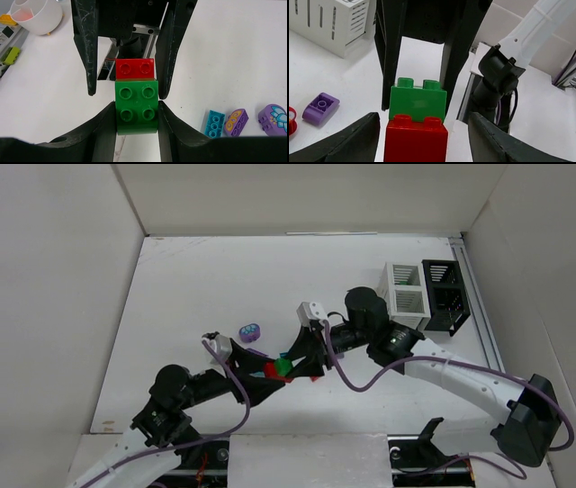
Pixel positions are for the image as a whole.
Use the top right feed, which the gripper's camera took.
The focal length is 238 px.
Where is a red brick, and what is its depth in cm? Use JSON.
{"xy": [416, 141], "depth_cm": 12.2}
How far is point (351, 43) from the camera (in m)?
0.538
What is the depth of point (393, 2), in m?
0.145
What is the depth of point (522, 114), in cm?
60.8
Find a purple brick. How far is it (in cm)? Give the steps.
Position in the image: (321, 109)
Edges: (307, 121), (332, 96)
Apparent size = √((332 − 307)² + (121 − 96)²) = 35 px
True size ≈ 5.7 cm
Depth = focal length × true size / apparent size = 238 × 5.7 / 35 = 38.8 cm
